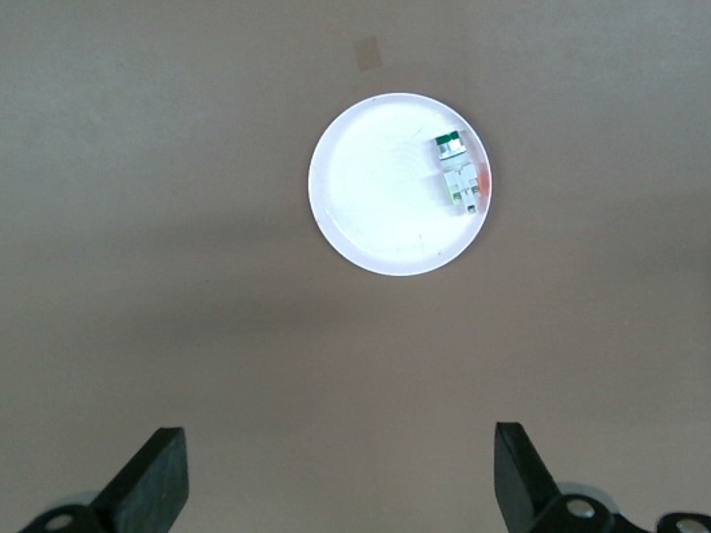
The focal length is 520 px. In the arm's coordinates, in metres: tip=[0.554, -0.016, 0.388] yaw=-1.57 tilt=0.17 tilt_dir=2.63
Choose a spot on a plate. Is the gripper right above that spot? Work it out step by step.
Plate: pixel (383, 206)
Where the gripper would land: (397, 211)
Gap right in the picture: about -0.016 m
Gap up in the picture: about 0.006 m
Picture right, in the arm's axes = (cos(yaw), sin(yaw)) = (cos(-1.57), sin(-1.57)) = (0.001, -1.000)
Picture up, in the arm's axes = (-sin(yaw), cos(yaw)) = (1.000, 0.001)
Move = gap right * picture right + gap up * picture up = -0.016 * (0.001, -1.000) + 0.006 * (1.000, 0.001) = (0.006, 0.016) m
Goal = tip + move = (0.554, -0.016) + (0.006, 0.016) = (0.560, 0.000) m
Distance to move = sqrt(0.006^2 + 0.016^2) = 0.017 m
Lined up (within 0.02 m)? 0.017 < 0.02, so yes
